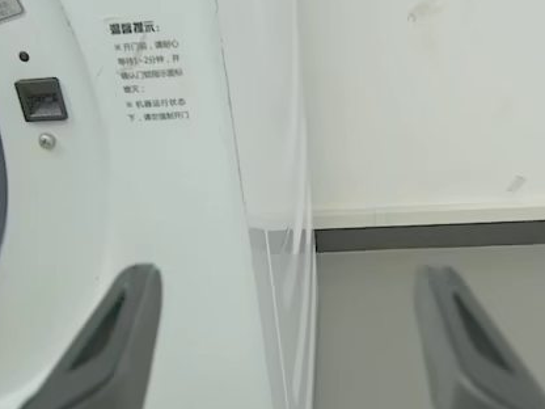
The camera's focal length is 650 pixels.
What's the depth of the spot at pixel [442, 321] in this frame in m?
That's 0.098 m.

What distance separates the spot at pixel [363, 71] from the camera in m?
0.904 m, roughly.

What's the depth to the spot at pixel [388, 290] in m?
I'd say 0.960 m.

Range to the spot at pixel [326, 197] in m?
The camera is 1.011 m from the spot at pixel [326, 197].

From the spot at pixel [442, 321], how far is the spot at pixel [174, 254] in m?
About 0.268 m apart.

